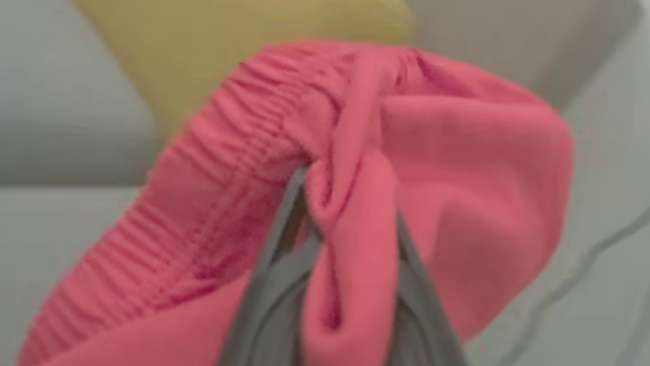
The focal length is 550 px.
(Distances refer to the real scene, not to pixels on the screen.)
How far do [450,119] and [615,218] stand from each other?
0.873 m

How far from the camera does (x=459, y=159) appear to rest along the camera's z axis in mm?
116

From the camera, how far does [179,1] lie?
0.809m

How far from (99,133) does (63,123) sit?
0.056 metres

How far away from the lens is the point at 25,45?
719 millimetres

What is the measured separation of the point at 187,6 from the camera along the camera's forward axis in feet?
2.623

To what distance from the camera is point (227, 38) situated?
29.92 inches

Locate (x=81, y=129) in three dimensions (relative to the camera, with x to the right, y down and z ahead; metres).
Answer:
(-0.319, -0.071, 0.724)

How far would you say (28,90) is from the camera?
2.181 feet

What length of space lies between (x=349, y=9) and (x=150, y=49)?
307mm

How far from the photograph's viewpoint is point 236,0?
0.760 metres

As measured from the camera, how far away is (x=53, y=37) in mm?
793

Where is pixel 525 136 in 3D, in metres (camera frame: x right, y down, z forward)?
(0.045, -0.010, 0.121)

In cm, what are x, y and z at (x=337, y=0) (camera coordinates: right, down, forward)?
(1.9, -26.7, 78.7)

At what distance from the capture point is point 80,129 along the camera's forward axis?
2.375ft
